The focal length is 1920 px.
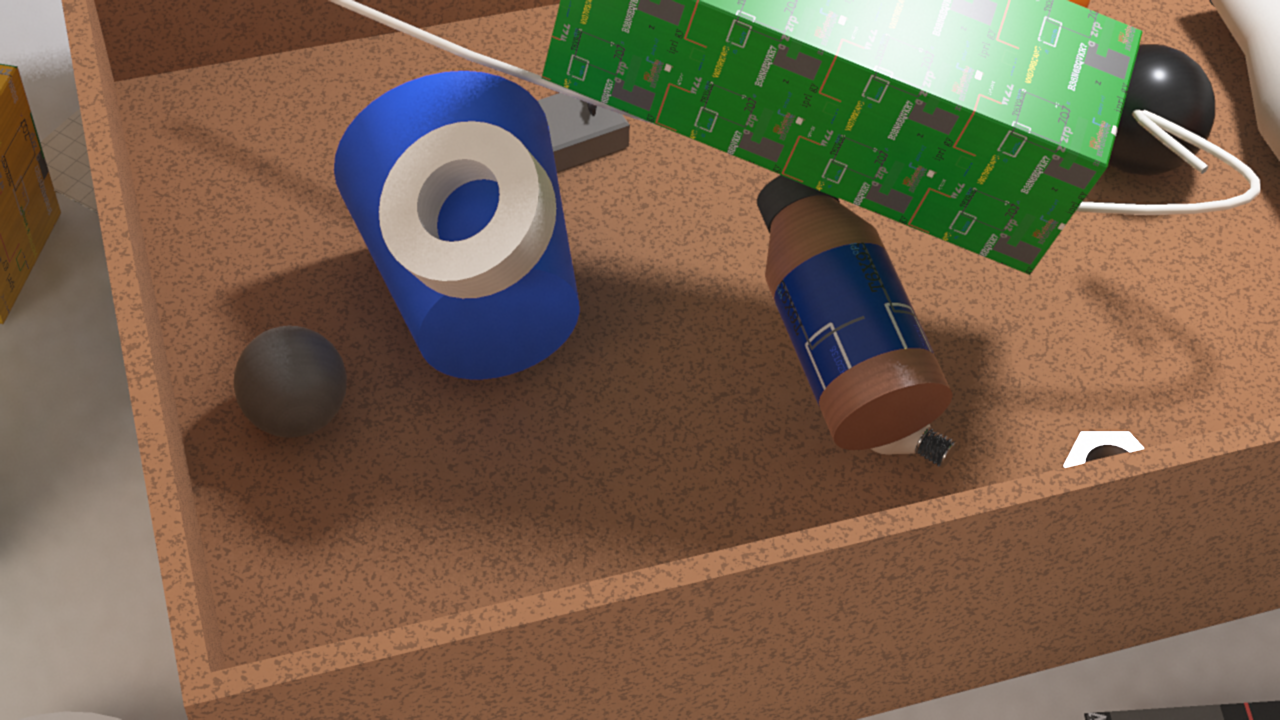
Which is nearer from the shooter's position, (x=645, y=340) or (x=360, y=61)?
(x=645, y=340)

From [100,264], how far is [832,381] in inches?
12.48

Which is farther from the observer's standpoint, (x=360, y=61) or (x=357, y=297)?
(x=360, y=61)

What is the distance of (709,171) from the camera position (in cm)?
84.5

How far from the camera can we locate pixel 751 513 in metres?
0.732

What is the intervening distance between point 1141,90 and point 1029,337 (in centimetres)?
11.8

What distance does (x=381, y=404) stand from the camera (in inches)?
29.89

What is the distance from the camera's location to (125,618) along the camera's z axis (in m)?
0.699

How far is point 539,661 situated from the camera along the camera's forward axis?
584 millimetres

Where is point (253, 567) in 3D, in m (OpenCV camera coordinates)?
(-0.143, 0.077, 0.710)

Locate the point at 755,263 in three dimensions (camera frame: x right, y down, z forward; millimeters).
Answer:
(49, -41, 812)

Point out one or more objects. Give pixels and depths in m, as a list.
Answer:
- bottle [849, 319]: 0.700 m
- ball [290, 381]: 0.717 m

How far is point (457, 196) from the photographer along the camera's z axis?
0.720 meters

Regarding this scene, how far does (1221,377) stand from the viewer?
781 millimetres

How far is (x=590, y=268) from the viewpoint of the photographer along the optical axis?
80.7 cm

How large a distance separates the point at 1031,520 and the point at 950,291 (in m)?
0.214

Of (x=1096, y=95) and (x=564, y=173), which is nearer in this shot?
(x=1096, y=95)

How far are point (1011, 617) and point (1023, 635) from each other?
0.017 metres
